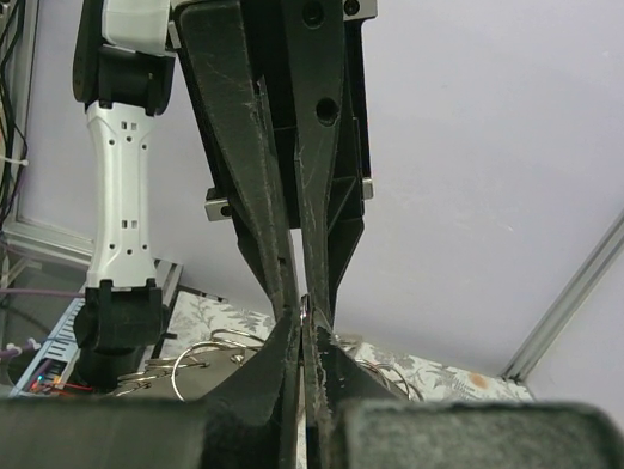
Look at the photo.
**Question:** From where the camera is, is the spot at [552, 53] the more distant one compared to the spot at [294, 219]? Answer yes or no.
**Answer:** Yes.

**Question:** From where the camera is, is the spot at [239, 288] the more distant one compared to the spot at [52, 18]? Answer yes or no.
**Answer:** Yes.

**Question:** From where the camera is, is the spot at [49, 147] the more distant one compared to the spot at [306, 145]? Answer yes or no.
**Answer:** Yes.

**Question:** distance the spot at [239, 288] and the spot at [49, 147]
**Answer:** Approx. 388 mm.

